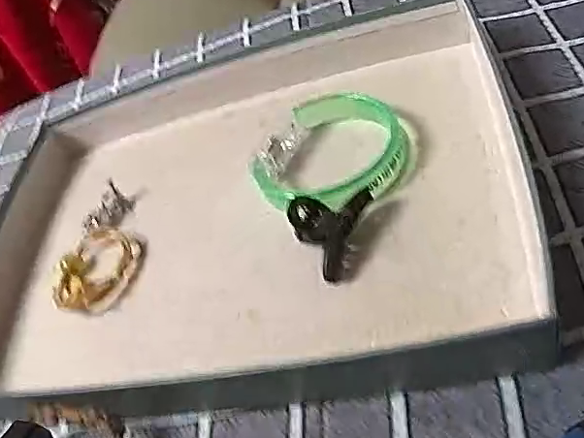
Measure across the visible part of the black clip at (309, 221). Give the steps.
Real span ≈ 2.8 cm
Edges: (286, 213), (349, 236)
Apparent span = √((349 - 286)² + (236 - 213)²) = 67 px
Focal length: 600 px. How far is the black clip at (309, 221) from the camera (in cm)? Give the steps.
Distance from the camera = focal length × real span / apparent span = 600 × 2.8 / 67 = 25.1 cm
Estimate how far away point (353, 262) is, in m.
0.25
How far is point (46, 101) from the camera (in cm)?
49.1
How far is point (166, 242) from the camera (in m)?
0.30
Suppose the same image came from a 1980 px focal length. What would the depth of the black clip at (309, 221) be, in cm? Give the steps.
Distance from the camera = focal length × real span / apparent span = 1980 × 2.8 / 67 = 82.7 cm
